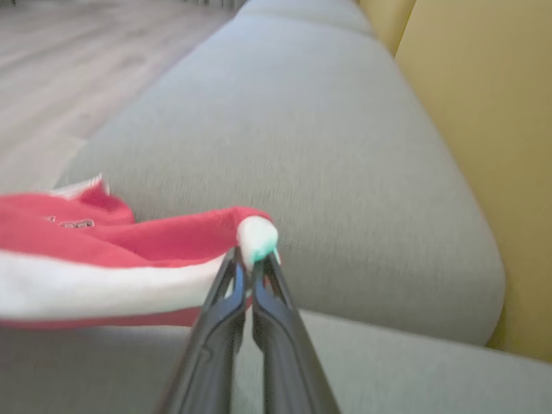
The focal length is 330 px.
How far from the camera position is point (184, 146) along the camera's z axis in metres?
0.402

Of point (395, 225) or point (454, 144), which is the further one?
point (454, 144)

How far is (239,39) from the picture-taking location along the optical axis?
845 millimetres

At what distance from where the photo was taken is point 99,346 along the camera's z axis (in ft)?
0.598

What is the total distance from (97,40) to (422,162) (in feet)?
6.522

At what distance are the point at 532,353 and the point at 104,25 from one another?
2546mm

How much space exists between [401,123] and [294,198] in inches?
12.47

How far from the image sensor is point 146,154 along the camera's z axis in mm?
385

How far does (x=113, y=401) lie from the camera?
15.9cm

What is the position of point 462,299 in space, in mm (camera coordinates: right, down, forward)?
(201, 100, 363)

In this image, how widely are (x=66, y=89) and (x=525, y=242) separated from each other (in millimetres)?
1515

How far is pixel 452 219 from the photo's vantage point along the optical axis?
0.409 meters

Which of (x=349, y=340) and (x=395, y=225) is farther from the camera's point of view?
(x=395, y=225)

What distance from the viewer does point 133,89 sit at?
1.358 metres

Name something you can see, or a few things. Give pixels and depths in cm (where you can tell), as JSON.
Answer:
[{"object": "grey seat cushions", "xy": [298, 137], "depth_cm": 45.8}, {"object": "garment", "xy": [20, 229]}]

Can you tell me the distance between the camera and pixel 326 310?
1.155ft

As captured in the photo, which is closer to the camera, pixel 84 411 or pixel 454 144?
pixel 84 411

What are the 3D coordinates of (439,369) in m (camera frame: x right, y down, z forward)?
(0.116, 0.116, 0.234)
